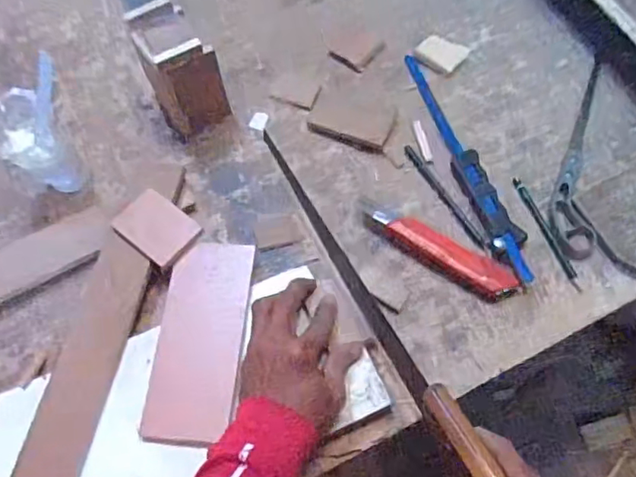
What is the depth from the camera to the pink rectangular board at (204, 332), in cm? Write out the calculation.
Edge pixels: (222, 243), (181, 444)
Actual size across the view ≈ 18.3 cm
Apparent size = √((222 − 181)² + (444 − 243)²) = 205 px
Focal length ≈ 540 px
Distance from the camera = focal length × actual size ÷ apparent size = 540 × 18.3 ÷ 205 = 48.2 cm
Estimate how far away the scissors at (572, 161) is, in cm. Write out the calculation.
Edge pixels: (593, 61), (587, 258)
Actual size across the view ≈ 20.8 cm
Apparent size = √((593 − 587)² + (258 − 61)²) = 197 px
Distance from the camera = focal length × actual size ÷ apparent size = 540 × 20.8 ÷ 197 = 57.0 cm
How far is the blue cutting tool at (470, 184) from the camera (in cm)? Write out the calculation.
Edge pixels: (406, 64), (534, 280)
Actual size across the view ≈ 26.3 cm
Apparent size = √((534 − 406)² + (280 − 64)²) = 251 px
Distance from the camera = focal length × actual size ÷ apparent size = 540 × 26.3 ÷ 251 = 56.6 cm
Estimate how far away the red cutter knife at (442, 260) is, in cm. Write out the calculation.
Edge pixels: (365, 210), (513, 294)
Actual size across the view ≈ 16.5 cm
Apparent size = √((513 − 365)² + (294 − 210)²) = 170 px
Distance from the camera = focal length × actual size ÷ apparent size = 540 × 16.5 ÷ 170 = 52.4 cm
